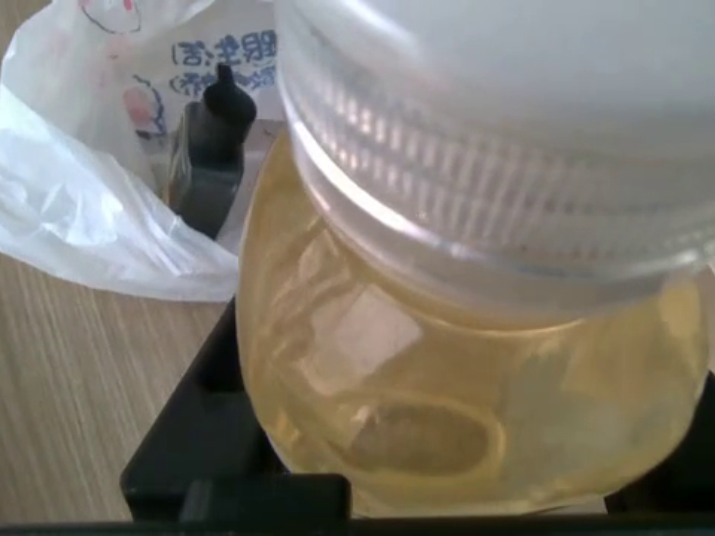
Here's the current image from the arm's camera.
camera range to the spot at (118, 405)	300 millimeters.
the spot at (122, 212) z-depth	260 millimeters.
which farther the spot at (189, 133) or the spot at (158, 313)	The spot at (158, 313).
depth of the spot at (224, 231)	322 millimeters.
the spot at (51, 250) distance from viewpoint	280 millimeters.
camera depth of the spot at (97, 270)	291 millimeters.
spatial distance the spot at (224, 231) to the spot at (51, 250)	96 millimeters.
